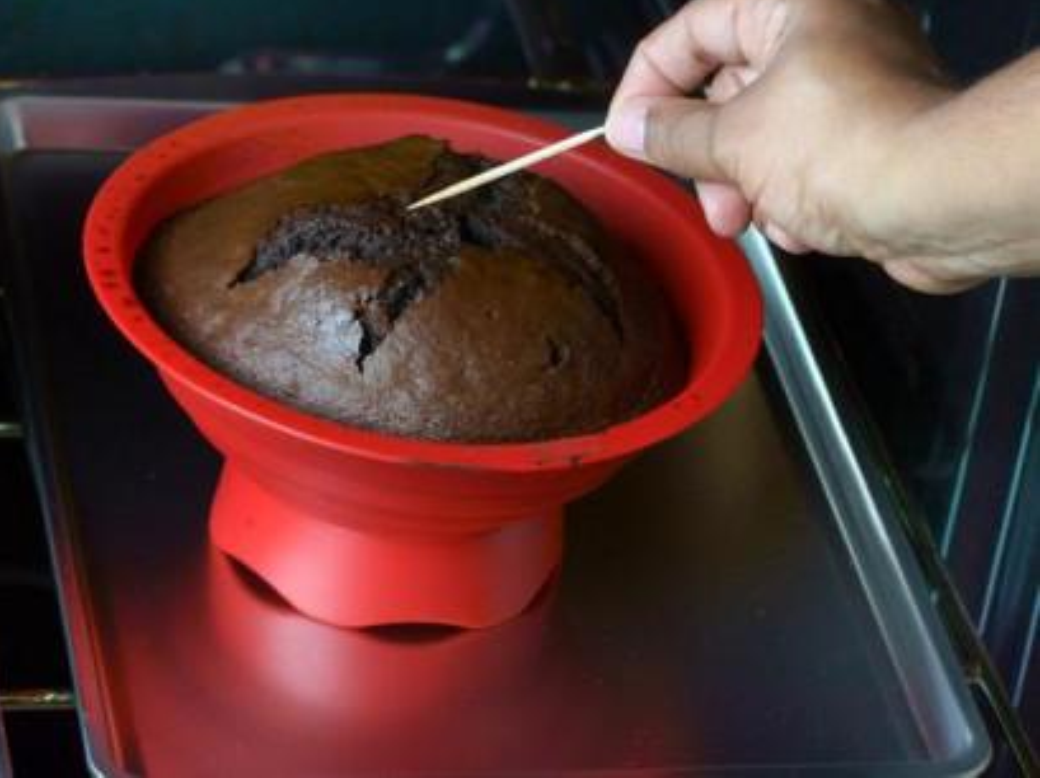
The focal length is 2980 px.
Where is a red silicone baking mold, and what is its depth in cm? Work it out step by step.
Location: (400, 486)
Edges: (105, 308), (710, 410)
Span in pixels = sqrt((710 - 105)**2 + (410 - 308)**2) = 614 px
Physical span ~ 18.3 cm
Distance from the camera = focal length * physical span / span in pixels = 2980 * 18.3 / 614 = 88.8 cm
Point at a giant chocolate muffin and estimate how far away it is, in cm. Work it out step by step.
Location: (415, 301)
Edges: (141, 255), (680, 347)
Span in pixels = sqrt((680 - 141)**2 + (347 - 255)**2) = 547 px
Physical span ~ 15.7 cm
Distance from the camera = focal length * physical span / span in pixels = 2980 * 15.7 / 547 = 85.5 cm
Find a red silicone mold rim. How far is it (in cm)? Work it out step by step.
Location: (390, 446)
Edges: (90, 222), (756, 339)
Span in pixels = sqrt((756 - 90)**2 + (339 - 222)**2) = 676 px
Physical span ~ 19.8 cm
Distance from the camera = focal length * physical span / span in pixels = 2980 * 19.8 / 676 = 87.3 cm
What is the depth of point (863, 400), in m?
1.014
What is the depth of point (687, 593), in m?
0.938
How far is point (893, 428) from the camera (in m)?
1.017
